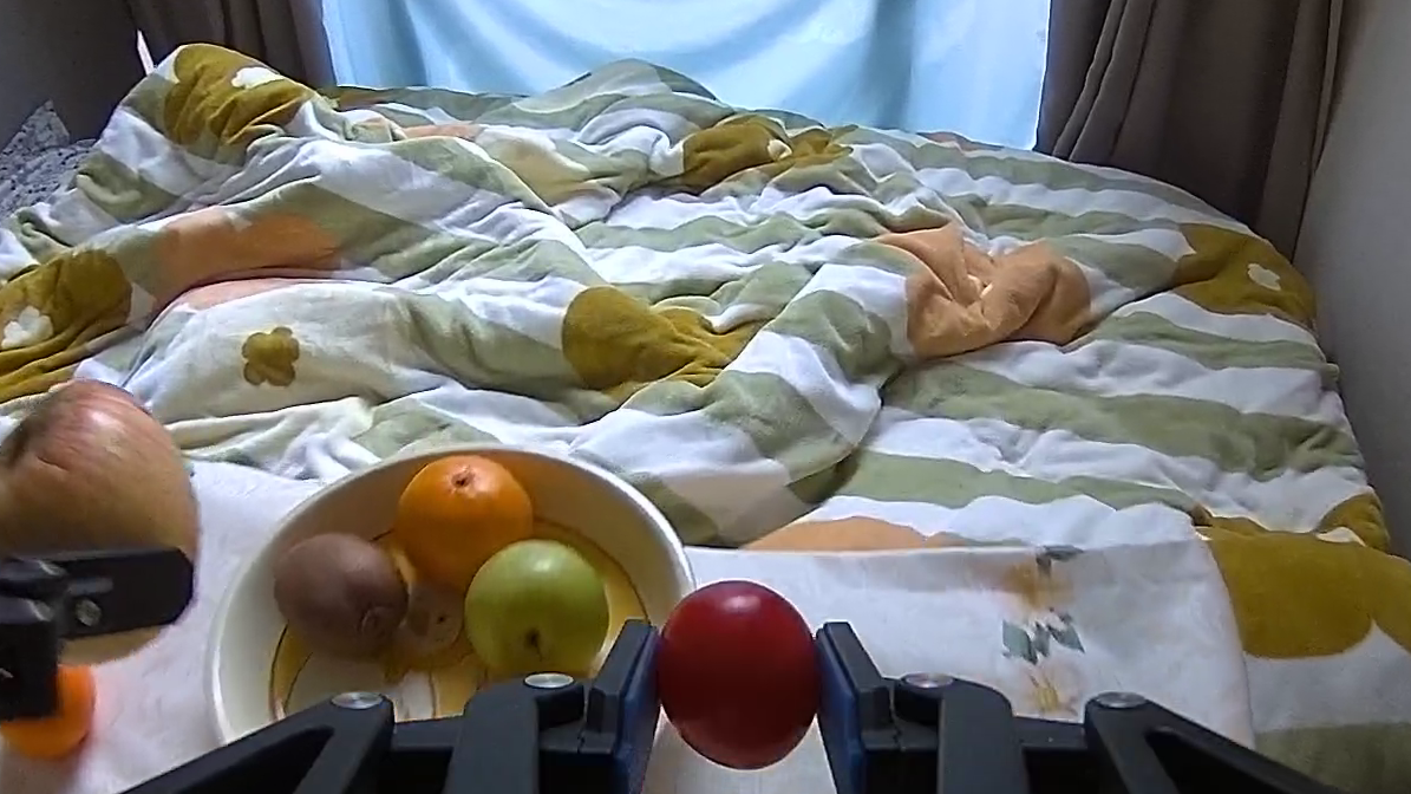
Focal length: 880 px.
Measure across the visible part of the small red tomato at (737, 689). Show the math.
Real size: about 2.9 cm
Edges: (737, 581), (737, 768)
Size in the image = 768 - 581 = 187 px
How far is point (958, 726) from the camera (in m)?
0.090
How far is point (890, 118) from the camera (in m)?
1.434
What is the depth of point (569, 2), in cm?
139.6
